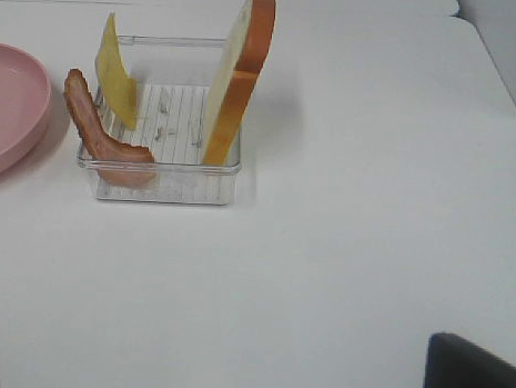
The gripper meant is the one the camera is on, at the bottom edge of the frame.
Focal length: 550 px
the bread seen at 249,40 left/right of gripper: right
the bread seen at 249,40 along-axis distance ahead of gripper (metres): 0.339
